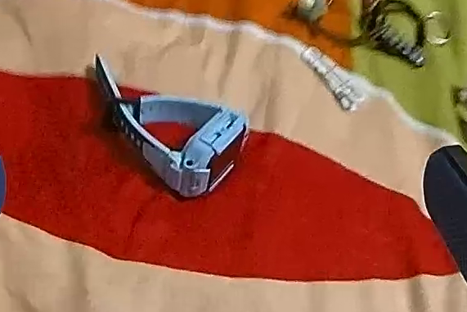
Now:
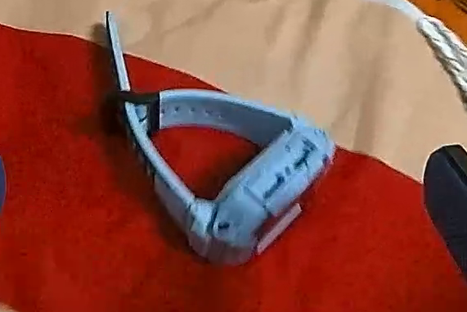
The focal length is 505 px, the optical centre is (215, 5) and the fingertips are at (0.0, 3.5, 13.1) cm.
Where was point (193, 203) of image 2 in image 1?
[171, 153]
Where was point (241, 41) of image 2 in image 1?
[185, 70]
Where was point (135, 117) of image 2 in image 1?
[127, 112]
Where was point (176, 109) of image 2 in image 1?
[149, 109]
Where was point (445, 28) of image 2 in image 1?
[321, 54]
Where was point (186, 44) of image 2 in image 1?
[150, 74]
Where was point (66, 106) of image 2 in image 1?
[76, 116]
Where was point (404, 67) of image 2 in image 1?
[293, 81]
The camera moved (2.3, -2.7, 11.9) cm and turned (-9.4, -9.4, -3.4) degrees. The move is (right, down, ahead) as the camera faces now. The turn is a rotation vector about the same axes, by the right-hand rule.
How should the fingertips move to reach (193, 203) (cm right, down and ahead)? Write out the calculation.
In image 1: (171, 153)
Lens distortion: large, but it has little effect on this depth
Corrected for the turn = (171, 153) rotated by (9.4, 9.4, 3.4) degrees = (248, 66)
Disparity in y = 66 − 203 = -137 px
Pixels from centre = 66 − 5 = 61 px
Depth = (focal length × move down − pixels from centre × move ahead) / disparity = (505 × (-2.7) − 61 × 11.9) / (-137) = (-1363.5 − 725.9) / (-137) = -2089.4 / (-137) = 15.3 cm
Right of the camera ≈ -0.7 cm
Down from the camera ≈ 6.3 cm
From the fingertips = (right, down, depth) − fingertips = (-0.7, 6.3, 15.3) − (0.0, 3.5, 13.1) = (-0.7, 2.8, 2.2) cm
Between the fingers? no
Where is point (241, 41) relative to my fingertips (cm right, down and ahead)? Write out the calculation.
In image 1: (185, 70)
Lens distortion: small
Corrected for the turn = (185, 70) rotated by (9.4, 9.4, 3.4) degrees = (267, -13)
Disparity in y = -13 − 41 = -54 px
Pixels from centre = -13 − 5 = -18 px
Depth = (focal length × move down − pixels from centre × move ahead) / disparity = (505 × (-2.7) − (-18) × 11.9) / (-54) = (-1363.5 − (-214.2)) / (-54) = -1149.3 / (-54) = 21.3 cm
Right of the camera = (x − centre x) × depth / focal length = (241 − 215) × 21.3 / 505 = 1.1 cm
Down from the camera = (y − centre y) × depth / focal length = (41 − 5) × 21.3 / 505 = 1.5 cm
From the fingertips = (right, down, depth) − fingertips = (1.1, 1.5, 21.3) − (0.0, 3.5, 13.1) = (1.1, -2.0, 8.2) cm
Between the fingers? no
